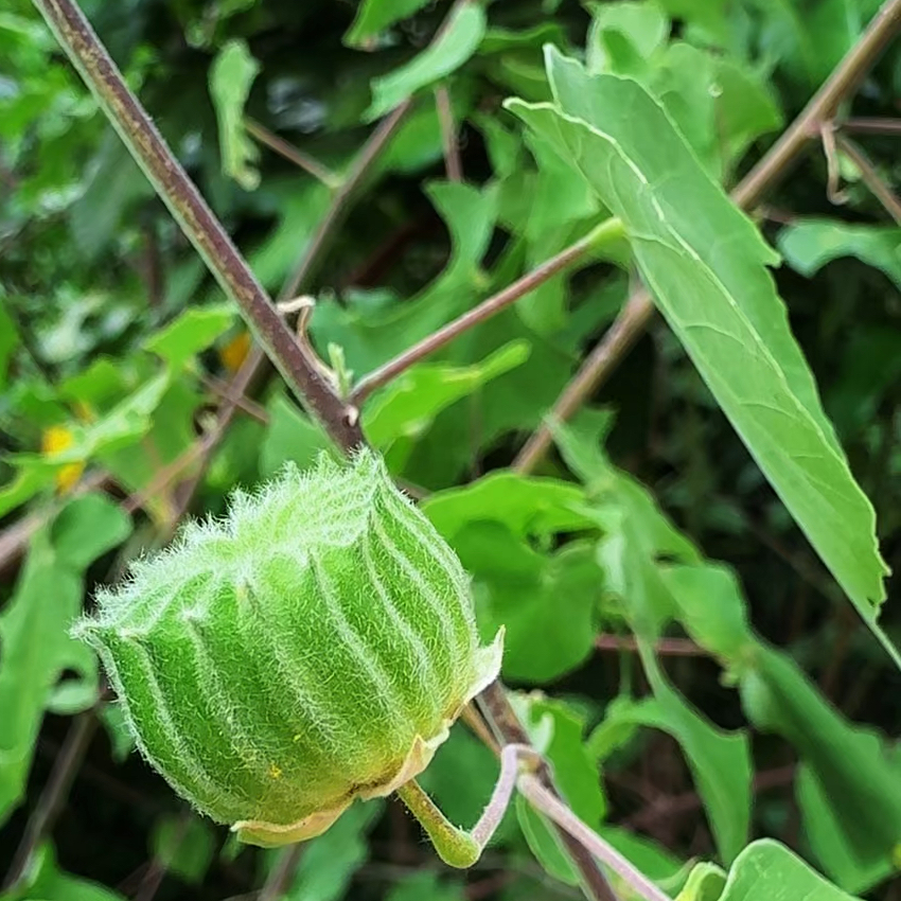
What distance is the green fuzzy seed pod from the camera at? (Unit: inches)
4.0
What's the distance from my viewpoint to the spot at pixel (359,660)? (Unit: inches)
4.0
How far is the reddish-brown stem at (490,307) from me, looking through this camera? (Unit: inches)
5.3
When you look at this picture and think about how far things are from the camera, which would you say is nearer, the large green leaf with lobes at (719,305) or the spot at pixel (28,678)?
large green leaf with lobes at (719,305)
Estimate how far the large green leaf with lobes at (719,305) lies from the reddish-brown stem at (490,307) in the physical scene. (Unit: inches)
1.0
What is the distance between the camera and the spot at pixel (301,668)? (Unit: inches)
4.0
